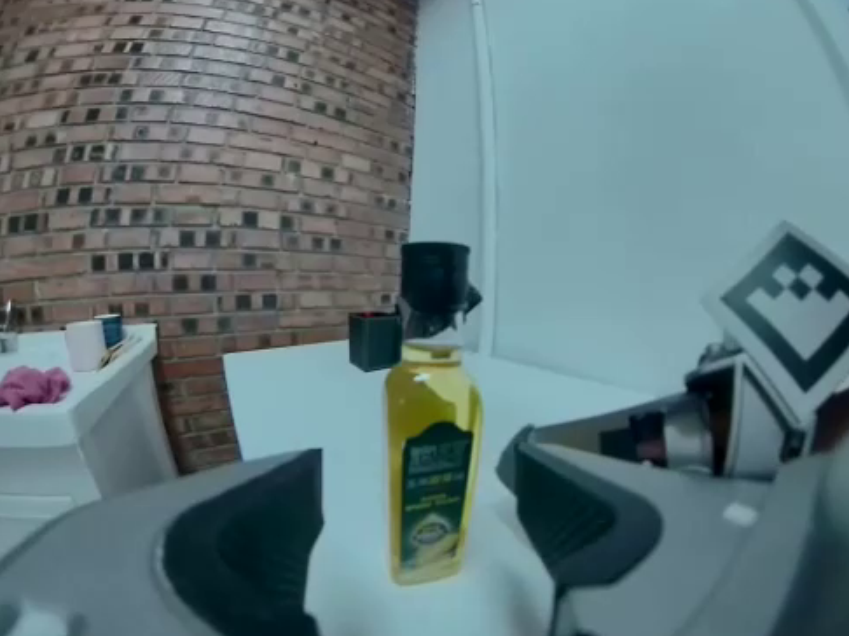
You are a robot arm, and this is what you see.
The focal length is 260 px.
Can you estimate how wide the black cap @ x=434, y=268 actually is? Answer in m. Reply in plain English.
A grasp on the black cap @ x=434, y=268 requires a jaw opening of about 0.028 m.
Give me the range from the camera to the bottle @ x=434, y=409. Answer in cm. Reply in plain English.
Looking through the camera, the bottle @ x=434, y=409 is about 10.9 cm away.
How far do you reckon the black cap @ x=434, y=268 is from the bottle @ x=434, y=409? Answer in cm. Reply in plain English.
Straight-line distance, the black cap @ x=434, y=268 to the bottle @ x=434, y=409: 6.0 cm.
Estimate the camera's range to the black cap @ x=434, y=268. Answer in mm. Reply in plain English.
The black cap @ x=434, y=268 has a depth from the camera of 109 mm.
